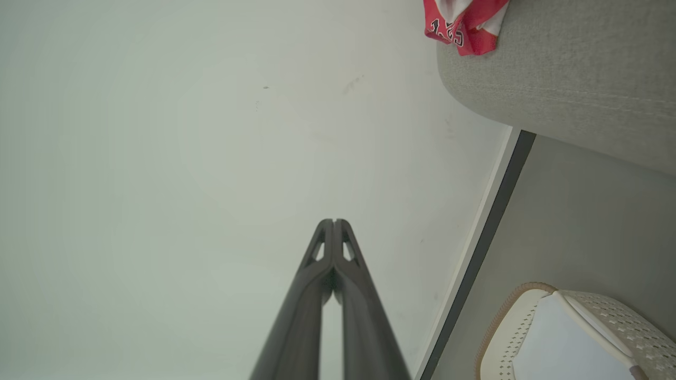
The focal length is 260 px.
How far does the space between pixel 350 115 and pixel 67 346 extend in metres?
1.113

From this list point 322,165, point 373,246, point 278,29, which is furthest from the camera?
point 373,246

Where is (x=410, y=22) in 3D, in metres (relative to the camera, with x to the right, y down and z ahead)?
(0.146, -0.349, 0.469)

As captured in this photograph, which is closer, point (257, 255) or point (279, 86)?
point (279, 86)

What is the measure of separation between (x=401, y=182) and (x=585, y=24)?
468 mm

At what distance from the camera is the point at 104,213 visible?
590mm

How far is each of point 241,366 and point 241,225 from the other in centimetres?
56.1

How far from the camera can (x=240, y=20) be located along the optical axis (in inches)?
17.75

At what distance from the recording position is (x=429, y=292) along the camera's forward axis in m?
0.778

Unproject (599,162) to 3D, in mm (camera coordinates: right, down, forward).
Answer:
(484, -84, 435)

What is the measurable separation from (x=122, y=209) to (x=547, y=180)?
3.151 feet

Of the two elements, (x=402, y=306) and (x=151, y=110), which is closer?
(x=151, y=110)

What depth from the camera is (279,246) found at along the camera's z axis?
666 millimetres

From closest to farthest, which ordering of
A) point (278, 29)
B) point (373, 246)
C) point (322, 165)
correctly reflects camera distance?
point (278, 29) < point (322, 165) < point (373, 246)

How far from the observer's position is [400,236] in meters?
0.679

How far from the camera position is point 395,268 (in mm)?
727

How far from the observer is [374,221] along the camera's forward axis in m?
0.652

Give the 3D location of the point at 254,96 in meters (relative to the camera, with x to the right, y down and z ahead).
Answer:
(-0.154, -0.224, 0.508)

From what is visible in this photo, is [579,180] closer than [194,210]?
Yes

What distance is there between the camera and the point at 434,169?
23.71 inches

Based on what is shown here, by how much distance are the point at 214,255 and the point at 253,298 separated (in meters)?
0.173

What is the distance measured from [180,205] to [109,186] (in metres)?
0.154

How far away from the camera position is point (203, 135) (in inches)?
21.02
